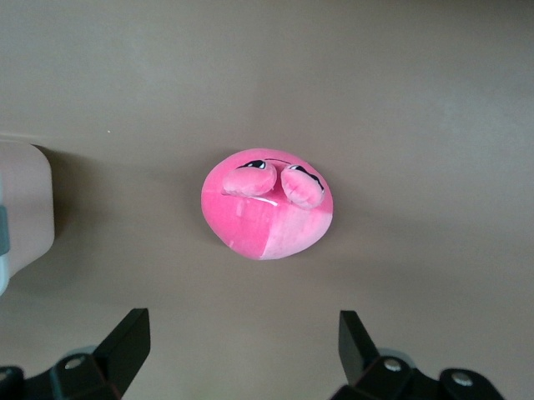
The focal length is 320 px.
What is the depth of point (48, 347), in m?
0.601
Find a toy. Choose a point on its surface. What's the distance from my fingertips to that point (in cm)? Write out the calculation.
Where the fingertips would meet: at (247, 318), depth ≈ 16.4 cm
Toy: at (268, 204), depth ≈ 39.5 cm
Forward = object depth - fingertip depth = 39.5 - 16.4 = 23.1 cm
Right of the fingertips ≈ 1.0 cm
Down from the fingertips ≈ -5.6 cm
Distance = √(forward² + right² + down²) = √(23.1² + 1.0² + (-5.6)²) = 23.8 cm
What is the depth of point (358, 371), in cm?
12.6
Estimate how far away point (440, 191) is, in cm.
52.1
